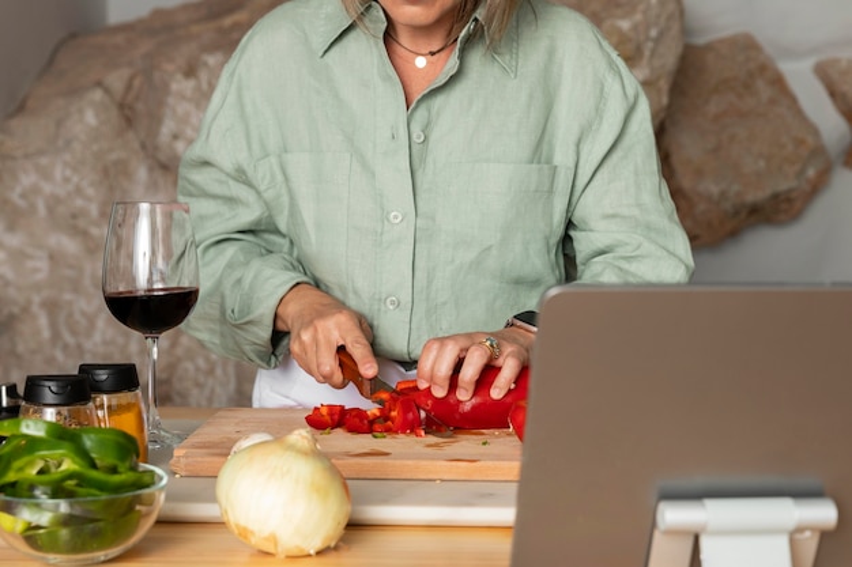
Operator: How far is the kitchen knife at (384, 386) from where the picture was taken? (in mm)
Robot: 1787 millimetres
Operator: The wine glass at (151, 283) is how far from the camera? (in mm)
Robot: 1632 millimetres
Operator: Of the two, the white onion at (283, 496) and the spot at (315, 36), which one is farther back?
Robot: the spot at (315, 36)
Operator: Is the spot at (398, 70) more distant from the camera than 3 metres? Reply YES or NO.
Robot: NO
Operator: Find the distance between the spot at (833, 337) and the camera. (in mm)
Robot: 1193 millimetres
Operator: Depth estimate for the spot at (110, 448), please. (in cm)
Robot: 135.3 centimetres
